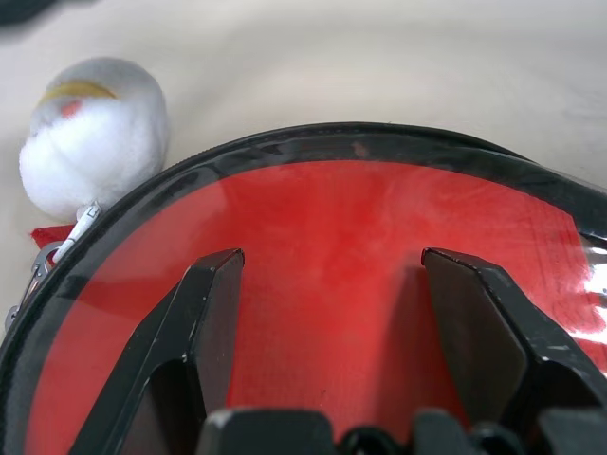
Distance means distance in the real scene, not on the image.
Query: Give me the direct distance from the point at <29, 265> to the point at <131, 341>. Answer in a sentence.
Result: Measured point to point, the point at <29, 265> and the point at <131, 341> are 3.7 in apart.
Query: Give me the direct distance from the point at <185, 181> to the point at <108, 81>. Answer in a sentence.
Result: Measured point to point, the point at <185, 181> and the point at <108, 81> are 2.1 in apart.
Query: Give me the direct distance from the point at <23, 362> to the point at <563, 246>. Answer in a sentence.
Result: Measured point to point, the point at <23, 362> and the point at <563, 246> are 6.1 in apart.
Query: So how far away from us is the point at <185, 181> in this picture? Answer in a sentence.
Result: The point at <185, 181> is at a depth of 5.3 in.
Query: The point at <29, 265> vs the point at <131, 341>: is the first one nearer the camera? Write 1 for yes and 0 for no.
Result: 0
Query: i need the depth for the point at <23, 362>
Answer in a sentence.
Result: The scene depth at the point at <23, 362> is 4.0 in.
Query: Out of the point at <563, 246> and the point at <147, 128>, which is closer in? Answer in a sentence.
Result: When the point at <563, 246> and the point at <147, 128> are compared by distance to the camera, the closer is the point at <563, 246>.
